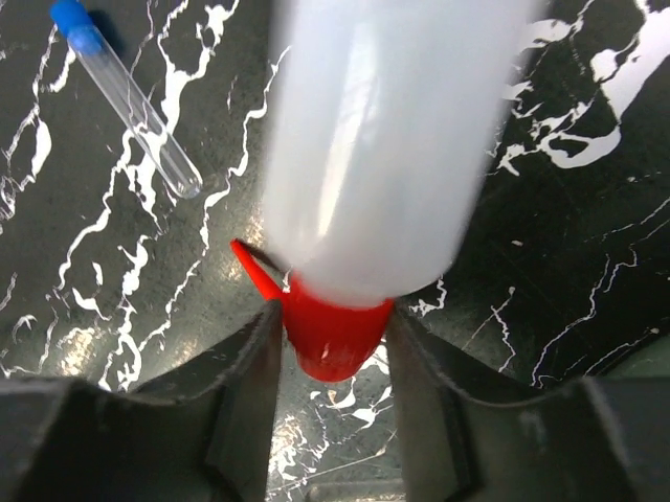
Input: Need depth of the surface at 610,52 from the camera.
A: 22 centimetres
B: 7 centimetres
C: 12 centimetres
Output: C
Input: For this image, determine the depth of the surface at 419,94.
A: 2 centimetres
B: 1 centimetre
C: 4 centimetres
D: 8 centimetres
Output: D
Input: Work out how far the surface at 493,207 is from the camera's viewpoint.
A: 2 centimetres
B: 4 centimetres
C: 14 centimetres
D: 8 centimetres
Output: C
Input: Along the viewing direction, how far away is the surface at 609,260?
A: 14 centimetres
B: 24 centimetres
Output: A
Input: Which lies at a shorter distance from the camera: the surface at 73,326 or the surface at 407,166?
A: the surface at 407,166
B: the surface at 73,326
Output: A
Input: How far off is the surface at 436,468 from whoever took this picture?
A: 3 centimetres
B: 4 centimetres
C: 2 centimetres
D: 7 centimetres
Output: D
Input: Estimate the real-world distance between the surface at 419,94 and the surface at 610,52.
A: 12 centimetres
B: 6 centimetres
C: 17 centimetres
D: 9 centimetres
Output: D
Input: Please compute the straight-line distance between the surface at 407,166 and the surface at 436,468.
A: 6 centimetres
B: 11 centimetres
Output: A
